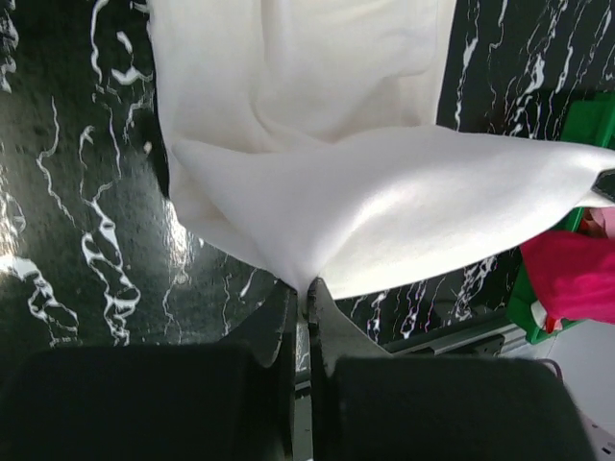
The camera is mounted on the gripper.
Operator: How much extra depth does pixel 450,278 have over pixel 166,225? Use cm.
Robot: 21.5 cm
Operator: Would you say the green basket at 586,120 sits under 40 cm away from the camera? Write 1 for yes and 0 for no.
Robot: 0
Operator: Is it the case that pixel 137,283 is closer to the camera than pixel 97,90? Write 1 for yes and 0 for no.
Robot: 0
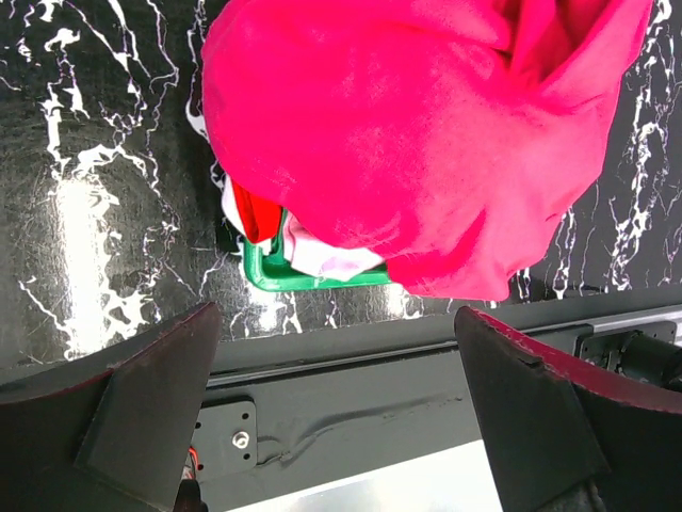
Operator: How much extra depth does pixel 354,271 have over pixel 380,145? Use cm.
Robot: 8.3 cm
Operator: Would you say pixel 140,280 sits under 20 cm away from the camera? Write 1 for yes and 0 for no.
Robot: 0
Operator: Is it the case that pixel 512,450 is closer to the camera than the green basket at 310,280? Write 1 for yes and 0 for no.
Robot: 1
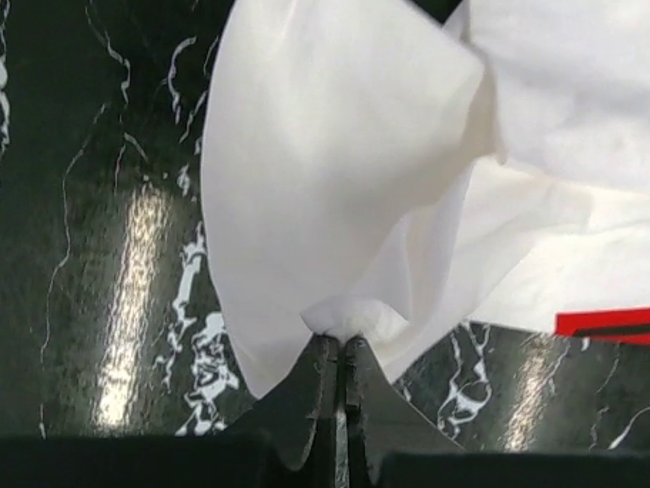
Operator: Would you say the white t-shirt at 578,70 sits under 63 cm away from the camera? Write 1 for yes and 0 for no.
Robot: 1
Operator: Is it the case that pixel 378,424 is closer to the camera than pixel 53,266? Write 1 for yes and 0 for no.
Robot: 1
